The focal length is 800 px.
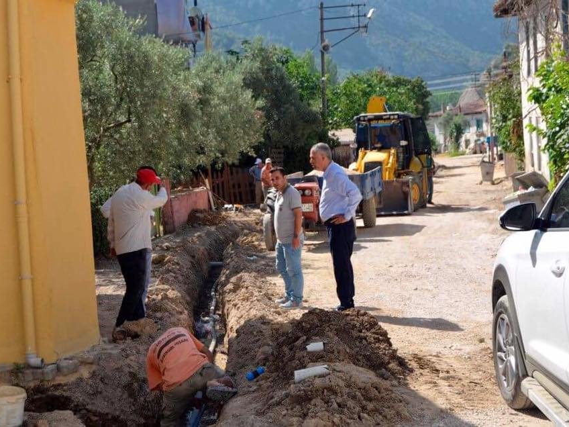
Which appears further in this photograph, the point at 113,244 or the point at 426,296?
the point at 426,296

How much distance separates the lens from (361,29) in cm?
3973

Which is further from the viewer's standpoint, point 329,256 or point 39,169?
point 329,256

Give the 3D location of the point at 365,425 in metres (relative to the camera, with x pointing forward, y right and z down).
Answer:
(5.18, 0.52, 1.37)

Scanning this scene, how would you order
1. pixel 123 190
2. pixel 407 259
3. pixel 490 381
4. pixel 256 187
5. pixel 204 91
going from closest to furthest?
pixel 490 381 → pixel 123 190 → pixel 407 259 → pixel 204 91 → pixel 256 187

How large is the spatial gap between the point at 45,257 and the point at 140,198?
1601mm

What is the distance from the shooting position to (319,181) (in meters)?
16.7

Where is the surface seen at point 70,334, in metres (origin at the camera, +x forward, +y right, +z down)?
(7.61, -2.04, 1.15)

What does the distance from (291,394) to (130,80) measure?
10143 mm

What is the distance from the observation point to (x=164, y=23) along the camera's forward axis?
32.5 meters

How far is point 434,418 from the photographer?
5482 millimetres

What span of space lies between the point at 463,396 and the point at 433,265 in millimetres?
7751

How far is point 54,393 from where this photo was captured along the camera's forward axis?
23.0 ft

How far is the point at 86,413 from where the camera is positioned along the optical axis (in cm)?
713

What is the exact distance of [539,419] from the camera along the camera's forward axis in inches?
212

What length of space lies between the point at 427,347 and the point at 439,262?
20.5 feet

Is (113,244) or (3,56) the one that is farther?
(113,244)

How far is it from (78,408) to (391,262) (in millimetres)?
8193

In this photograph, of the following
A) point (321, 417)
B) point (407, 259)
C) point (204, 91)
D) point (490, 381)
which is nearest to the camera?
point (321, 417)

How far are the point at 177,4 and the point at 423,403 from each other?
2890 cm

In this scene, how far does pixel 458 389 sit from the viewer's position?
20.5 ft

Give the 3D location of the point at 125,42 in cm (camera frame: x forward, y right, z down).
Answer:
(1457, -290, -312)

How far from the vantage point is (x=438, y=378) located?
21.7 ft
